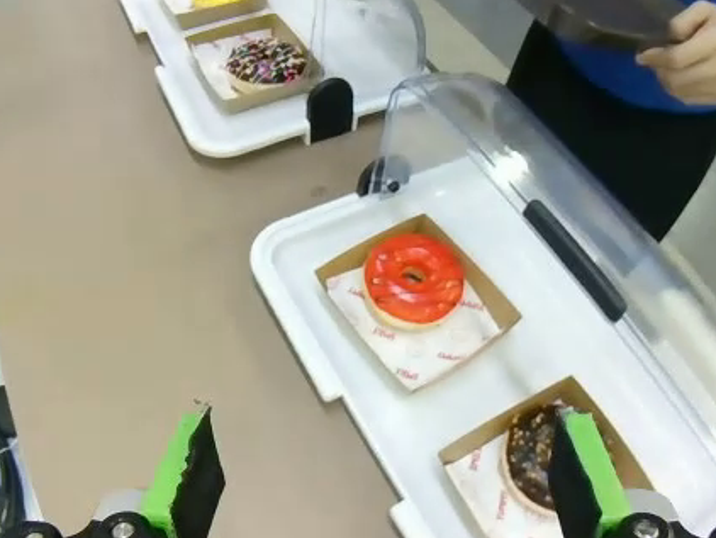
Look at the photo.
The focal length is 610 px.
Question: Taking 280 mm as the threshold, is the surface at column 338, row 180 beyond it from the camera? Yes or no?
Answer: Yes.

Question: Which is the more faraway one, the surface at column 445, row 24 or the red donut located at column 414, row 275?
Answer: The surface at column 445, row 24.

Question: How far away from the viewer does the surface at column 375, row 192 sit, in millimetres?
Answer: Approx. 586 mm.

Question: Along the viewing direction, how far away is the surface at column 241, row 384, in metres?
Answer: Approx. 0.508 m.

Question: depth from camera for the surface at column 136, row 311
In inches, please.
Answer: Approx. 21.2 in.

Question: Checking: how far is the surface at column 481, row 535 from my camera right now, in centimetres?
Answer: Approx. 43.9 cm.

